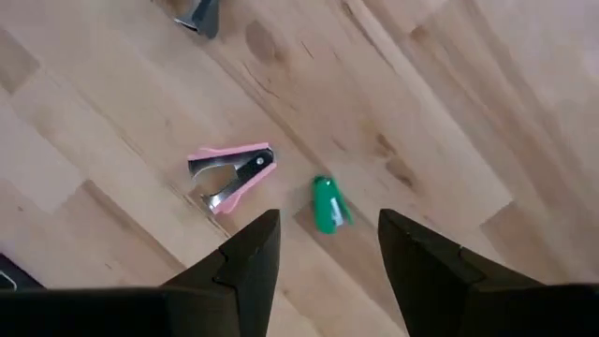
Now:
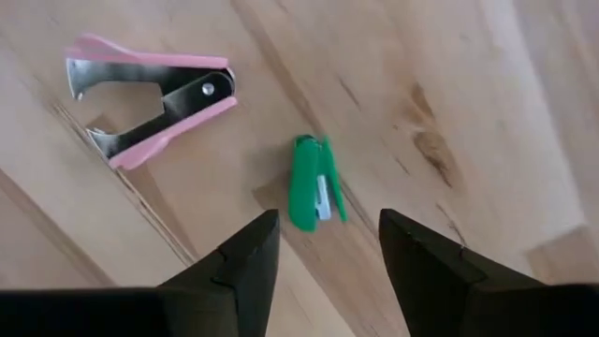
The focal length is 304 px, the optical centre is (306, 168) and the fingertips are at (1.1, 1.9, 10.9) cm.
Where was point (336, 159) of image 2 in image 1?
[340, 186]
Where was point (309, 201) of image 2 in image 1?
[328, 215]
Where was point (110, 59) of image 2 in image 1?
[207, 156]
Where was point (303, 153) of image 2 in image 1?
[320, 187]
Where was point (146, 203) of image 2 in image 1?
[228, 234]
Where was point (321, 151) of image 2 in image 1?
[330, 183]
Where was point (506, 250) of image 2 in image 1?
[467, 227]
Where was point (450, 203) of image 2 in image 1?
[419, 202]
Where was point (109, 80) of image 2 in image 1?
[207, 166]
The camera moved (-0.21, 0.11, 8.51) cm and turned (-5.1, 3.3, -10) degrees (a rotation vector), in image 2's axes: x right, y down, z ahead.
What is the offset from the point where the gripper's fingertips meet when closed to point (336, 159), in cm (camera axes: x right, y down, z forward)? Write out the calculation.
In image 1: (340, 186)
Lens distortion: small
Without the rotation = (340, 186) rotated by (5.1, -3.3, 10) degrees = (321, 163)
Disparity in x = 321 - 336 = -15 px
Pixels from centre = 321 - 306 = 15 px
Depth = (focal length * move right - pixels from centre * move ahead) / disparity = (304 * (-0.21) - 15 * 8.51) / (-15) = (-63.84 - 127.65) / (-15) = -191.49 / (-15) = 12.8 cm
Right of the camera = (x - centre x) * depth / focal length = (336 - 306) * 12.8 / 304 = 1.3 cm
Down from the camera = (y - centre y) * depth / focal length = (159 - 168) * 12.8 / 304 = -0.4 cm
From the fingertips = (right, down, depth) - fingertips = (1.3, -0.4, 12.8) - (1.1, 1.9, 10.9) = (0.2, -2.3, 1.9) cm
If I closed now, would that point be between the fingertips? no
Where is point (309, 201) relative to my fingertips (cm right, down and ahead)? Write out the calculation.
In image 1: (328, 215)
Lens distortion: small
Without the rotation = (328, 215) rotated by (5.1, -3.3, 10) degrees = (304, 189)
Disparity in y = 189 - 201 = -12 px
Pixels from centre = 189 - 168 = 21 px
Depth = (focal length * move down - pixels from centre * move ahead) / disparity = (304 * 0.11 - 21 * 8.51) / (-12) = (33.44 - 178.71) / (-12) = -145.27 / (-12) = 12.1 cm
Right of the camera = (x - centre x) * depth / focal length = (309 - 306) * 12.1 / 304 = 0.1 cm
Down from the camera = (y - centre y) * depth / focal length = (201 - 168) * 12.1 / 304 = 1.3 cm
From the fingertips = (right, down, depth) - fingertips = (0.1, 1.3, 12.1) - (1.1, 1.9, 10.9) = (-1.0, -0.6, 1.2) cm
If I closed now, would that point be between the fingertips? maybe
